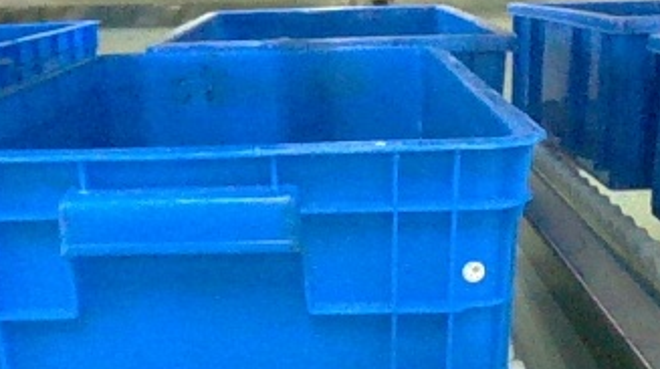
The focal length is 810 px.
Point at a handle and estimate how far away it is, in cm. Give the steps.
Location: (190, 218)
Edge pixels: (59, 223), (297, 219)
Apparent size = sqrt((297 - 59)**2 + (223 - 219)**2) = 238 px
Real size ~ 10.3 cm
Distance = focal length * real size / apparent size = 810 * 10.3 / 238 = 35.1 cm
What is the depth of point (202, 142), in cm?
77.8
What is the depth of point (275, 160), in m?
0.348
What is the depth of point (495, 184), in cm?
35.5
